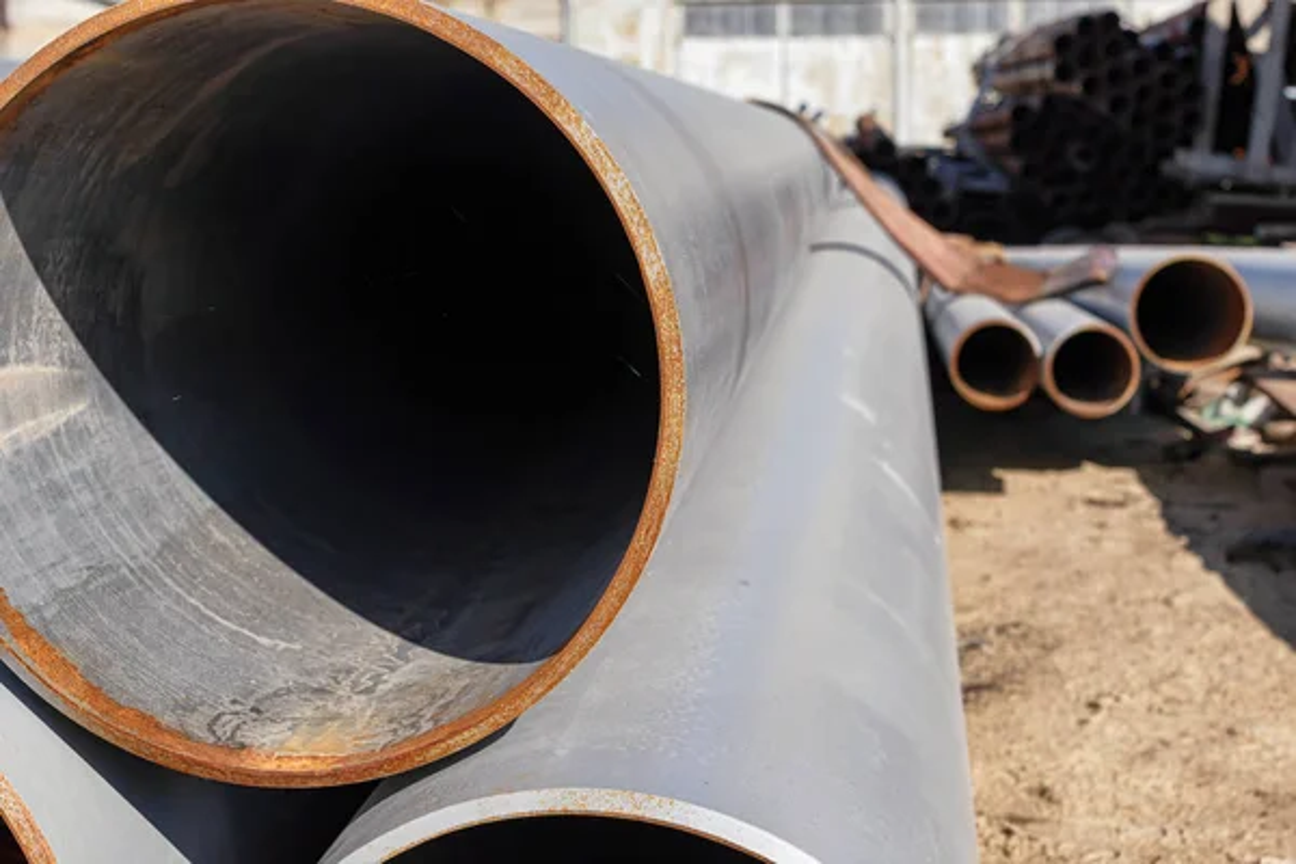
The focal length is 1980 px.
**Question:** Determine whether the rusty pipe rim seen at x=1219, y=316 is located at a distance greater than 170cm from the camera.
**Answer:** yep

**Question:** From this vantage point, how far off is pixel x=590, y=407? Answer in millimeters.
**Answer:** 2467mm

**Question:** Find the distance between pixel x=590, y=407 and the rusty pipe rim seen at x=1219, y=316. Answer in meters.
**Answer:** 1.507m

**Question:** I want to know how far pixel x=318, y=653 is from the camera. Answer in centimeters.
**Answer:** 203.9cm

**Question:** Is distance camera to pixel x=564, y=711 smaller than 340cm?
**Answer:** yep

